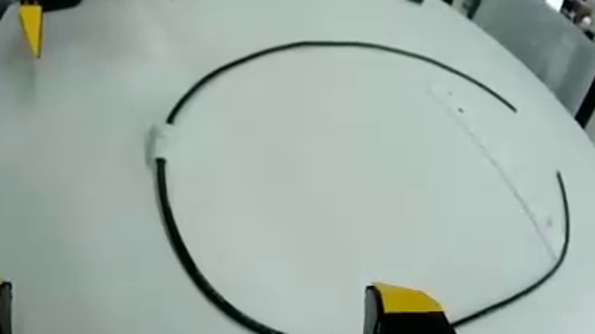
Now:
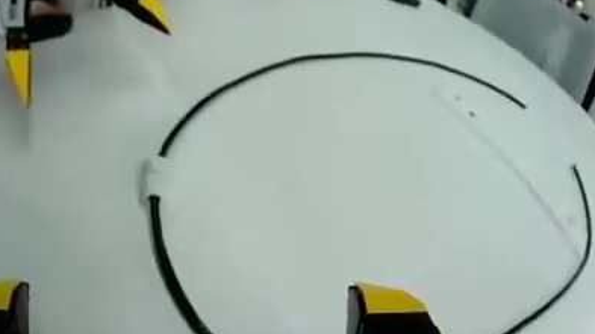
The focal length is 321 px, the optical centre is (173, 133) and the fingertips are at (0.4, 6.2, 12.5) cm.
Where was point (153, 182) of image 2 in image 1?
[161, 146]
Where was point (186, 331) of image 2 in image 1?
[188, 284]
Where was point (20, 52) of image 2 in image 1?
[34, 8]
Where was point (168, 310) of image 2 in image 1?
[172, 264]
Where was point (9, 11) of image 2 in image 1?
out of view
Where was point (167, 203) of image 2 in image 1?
[173, 166]
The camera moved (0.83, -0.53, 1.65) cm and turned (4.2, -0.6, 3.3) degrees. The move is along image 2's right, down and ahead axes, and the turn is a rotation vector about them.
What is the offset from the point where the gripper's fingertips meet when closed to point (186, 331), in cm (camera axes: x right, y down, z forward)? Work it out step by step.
Same point in image 1: (188, 284)
Lens distortion: too large to triangulate
Estimated depth ≈ 15.1 cm
Right of the camera ≈ 0.7 cm
Down from the camera ≈ 10.9 cm
From the fingertips = (right, down, depth) − fingertips = (0.7, 10.9, 15.1) − (0.4, 6.2, 12.5) = (0.3, 4.7, 2.6) cm
Between the fingers? no
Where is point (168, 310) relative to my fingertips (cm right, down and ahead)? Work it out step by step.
Same point in image 1: (172, 264)
Lens distortion: too large to triangulate
Estimated depth ≈ 16.2 cm
Right of the camera ≈ -0.3 cm
Down from the camera ≈ 10.1 cm
From the fingertips = (right, down, depth) − fingertips = (-0.3, 10.1, 16.2) − (0.4, 6.2, 12.5) = (-0.7, 3.9, 3.7) cm
Between the fingers? no
